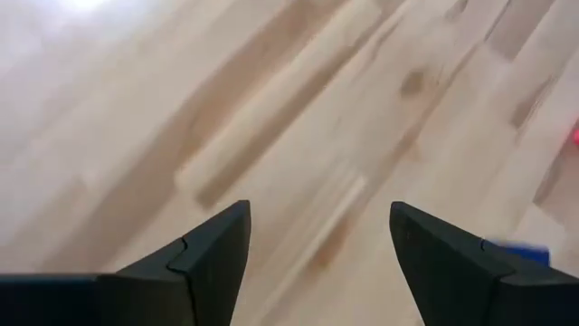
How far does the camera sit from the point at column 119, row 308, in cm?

4 cm

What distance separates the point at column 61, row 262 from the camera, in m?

0.23 m

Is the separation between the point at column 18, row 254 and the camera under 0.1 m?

No

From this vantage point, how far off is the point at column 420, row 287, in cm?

9 cm

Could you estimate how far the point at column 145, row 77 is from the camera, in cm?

27 cm

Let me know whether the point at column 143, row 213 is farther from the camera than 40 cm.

No

